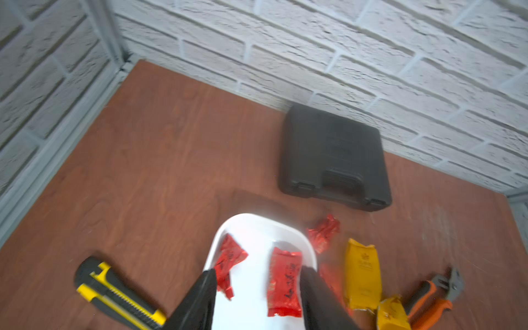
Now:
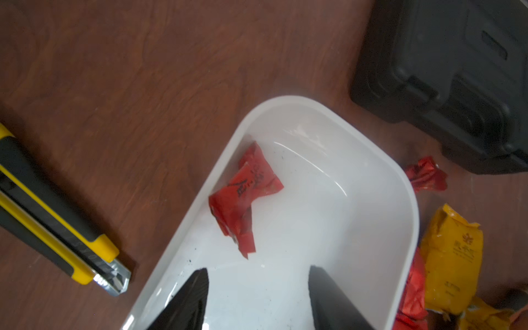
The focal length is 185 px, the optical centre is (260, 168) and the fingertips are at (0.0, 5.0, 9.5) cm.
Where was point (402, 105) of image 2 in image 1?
[303, 192]
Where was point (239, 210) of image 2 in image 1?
[223, 276]
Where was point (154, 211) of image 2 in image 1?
[181, 289]
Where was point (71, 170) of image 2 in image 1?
[136, 277]
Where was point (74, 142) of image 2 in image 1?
[136, 262]
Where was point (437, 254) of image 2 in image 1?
[351, 271]
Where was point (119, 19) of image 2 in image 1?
[152, 190]
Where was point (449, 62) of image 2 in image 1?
[317, 168]
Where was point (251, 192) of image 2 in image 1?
[228, 264]
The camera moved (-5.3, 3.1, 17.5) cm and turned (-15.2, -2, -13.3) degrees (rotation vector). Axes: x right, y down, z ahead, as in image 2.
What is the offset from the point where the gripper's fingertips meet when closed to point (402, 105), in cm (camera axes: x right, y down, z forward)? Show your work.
Same point in image 1: (303, 192)
Lens distortion: small
With the camera's turn undone = (303, 192) rotated by (15.2, 2, 13.3) degrees = (309, 153)
Shift in x = 309 - 402 = -93 px
Pixels from centre = 309 - 260 = 49 px
Depth = (focal length · move right - pixels from centre · move ahead) / shift = (185 · (-5.3) - 49 · 17.5) / (-93) = (-980.5 - 857.5) / (-93) = -1838 / (-93) = 19.8 cm
Right of the camera ≈ 15.2 cm
Down from the camera ≈ -6.3 cm
Offset = (right, down, depth) - fingertips = (15.2, -6.3, 19.8) - (0.0, 5.0, 9.5) = (15.2, -11.3, 10.3) cm
If I closed now, would that point be between the fingertips? no
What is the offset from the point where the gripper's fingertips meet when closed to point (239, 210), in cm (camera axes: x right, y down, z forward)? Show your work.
Same point in image 1: (223, 276)
Lens distortion: small, but non-square pixels can throw off triangulation
Depth by eye ≈ 13.7 cm
Right of the camera ≈ -1.6 cm
Down from the camera ≈ 2.9 cm
Offset = (right, down, depth) - fingertips = (-1.6, 2.9, 13.7) - (0.0, 5.0, 9.5) = (-1.6, -2.1, 4.2) cm
If I closed now, would that point be between the fingertips? no
